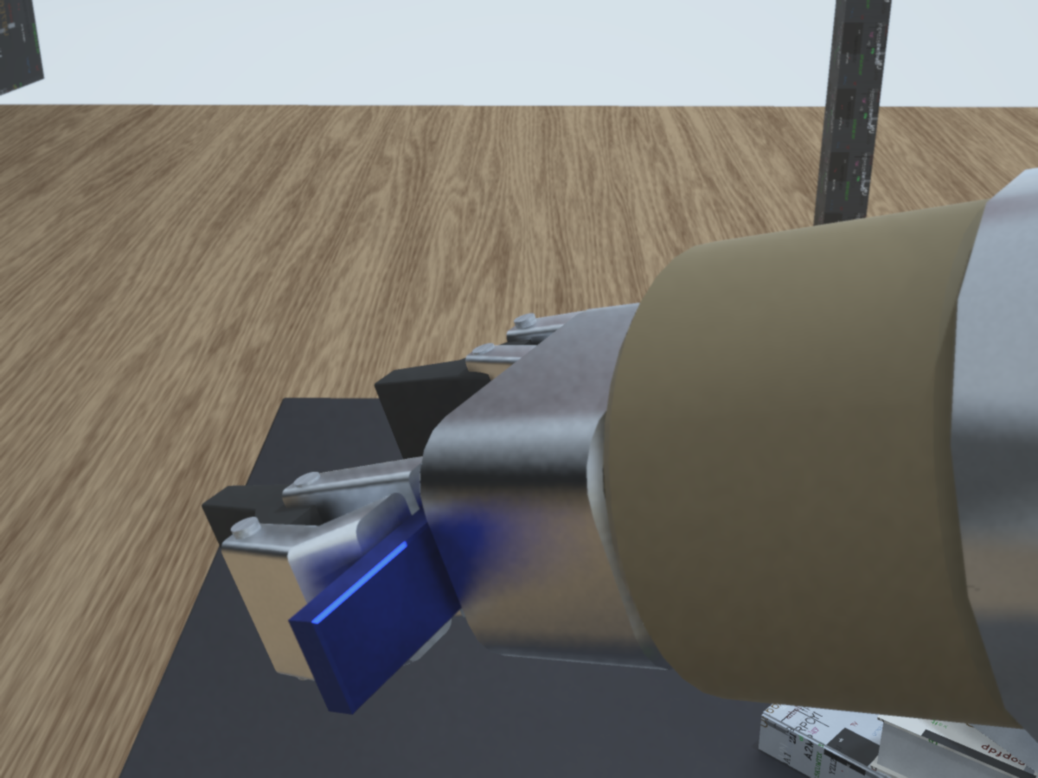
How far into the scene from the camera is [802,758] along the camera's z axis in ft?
1.60

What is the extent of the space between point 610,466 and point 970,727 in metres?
0.29

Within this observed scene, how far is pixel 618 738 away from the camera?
50.7 cm

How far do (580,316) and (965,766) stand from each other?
257 millimetres

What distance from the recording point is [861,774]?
46.8 centimetres

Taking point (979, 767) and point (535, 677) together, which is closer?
point (979, 767)

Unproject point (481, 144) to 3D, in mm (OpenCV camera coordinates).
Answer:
(-119, -773, 4029)

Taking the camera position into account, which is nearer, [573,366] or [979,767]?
[573,366]

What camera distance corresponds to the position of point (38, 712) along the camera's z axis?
1.52 meters

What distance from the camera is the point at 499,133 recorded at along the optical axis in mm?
4164

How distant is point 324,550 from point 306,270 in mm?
2818

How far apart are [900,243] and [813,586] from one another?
0.04 meters

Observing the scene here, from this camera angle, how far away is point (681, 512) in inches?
6.39

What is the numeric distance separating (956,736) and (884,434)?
0.976 feet

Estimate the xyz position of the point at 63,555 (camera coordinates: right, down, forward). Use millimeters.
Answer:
(-658, 240, 1839)

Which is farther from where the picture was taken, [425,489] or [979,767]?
[979,767]

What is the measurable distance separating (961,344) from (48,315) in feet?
9.06

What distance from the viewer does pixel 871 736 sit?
48.2 centimetres

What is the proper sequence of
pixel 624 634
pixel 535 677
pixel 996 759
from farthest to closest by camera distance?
pixel 535 677 → pixel 996 759 → pixel 624 634

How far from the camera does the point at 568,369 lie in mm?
199

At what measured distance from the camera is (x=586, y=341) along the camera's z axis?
8.25 inches

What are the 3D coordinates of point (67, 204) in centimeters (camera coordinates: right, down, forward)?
(-121.8, -49.9, 343.7)

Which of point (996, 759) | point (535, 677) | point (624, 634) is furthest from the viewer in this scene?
point (535, 677)
